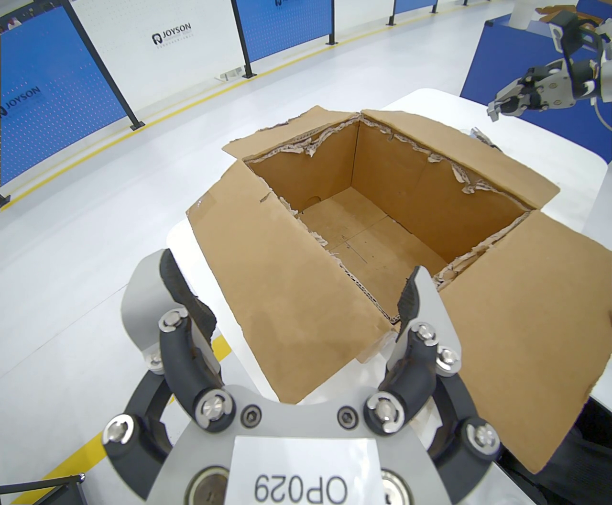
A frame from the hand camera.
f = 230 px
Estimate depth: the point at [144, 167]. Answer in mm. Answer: The range from the camera to the point at [144, 167] is 1772mm.
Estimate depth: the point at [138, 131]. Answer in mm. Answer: The range from the camera to the point at [138, 131] is 2148mm.
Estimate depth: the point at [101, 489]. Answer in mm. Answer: The range from the camera to the point at [101, 489] is 711mm.
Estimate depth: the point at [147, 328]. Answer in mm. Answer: The range from the camera to the point at [147, 328] is 89mm.
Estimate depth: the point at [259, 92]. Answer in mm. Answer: The range from the camera to the point at [259, 92] is 2346mm.
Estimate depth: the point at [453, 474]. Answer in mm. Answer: The range from the camera to the point at [453, 474] is 67mm.
